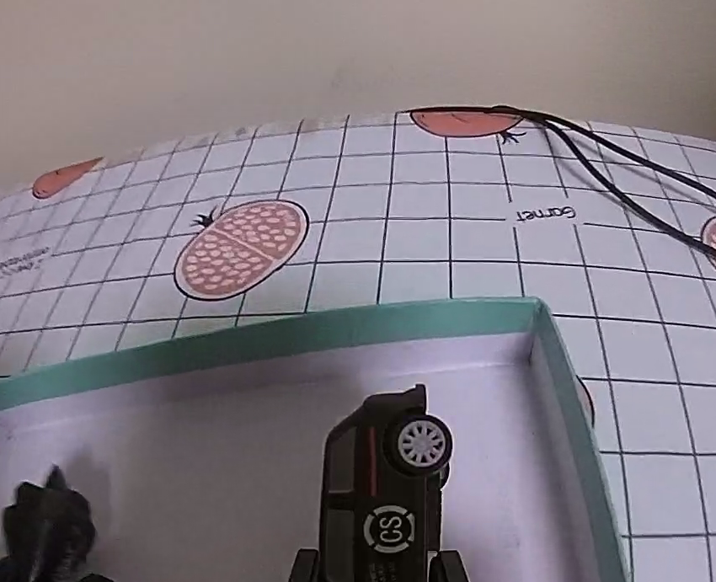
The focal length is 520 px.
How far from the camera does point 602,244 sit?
8.70 inches

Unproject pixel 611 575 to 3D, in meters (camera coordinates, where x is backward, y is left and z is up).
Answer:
(-0.103, -0.064, -0.067)

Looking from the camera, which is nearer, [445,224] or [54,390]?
[54,390]

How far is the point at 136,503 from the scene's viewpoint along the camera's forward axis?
162mm

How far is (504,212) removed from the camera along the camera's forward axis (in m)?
0.24

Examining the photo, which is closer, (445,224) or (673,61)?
(445,224)

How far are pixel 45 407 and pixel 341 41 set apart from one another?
281 mm

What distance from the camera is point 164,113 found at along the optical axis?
36.2cm

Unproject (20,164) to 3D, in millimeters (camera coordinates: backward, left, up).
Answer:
(-390, 297, 135)

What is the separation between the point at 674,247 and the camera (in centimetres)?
21.7

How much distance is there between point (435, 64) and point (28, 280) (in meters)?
0.29

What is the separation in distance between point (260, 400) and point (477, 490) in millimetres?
83

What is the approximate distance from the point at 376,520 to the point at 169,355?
4.42 inches

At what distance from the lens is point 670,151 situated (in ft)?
0.89

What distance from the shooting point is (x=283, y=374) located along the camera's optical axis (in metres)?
0.18

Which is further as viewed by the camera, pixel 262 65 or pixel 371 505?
pixel 262 65

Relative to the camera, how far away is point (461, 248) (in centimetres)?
22.8

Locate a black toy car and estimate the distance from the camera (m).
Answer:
[387,509], 0.095 m
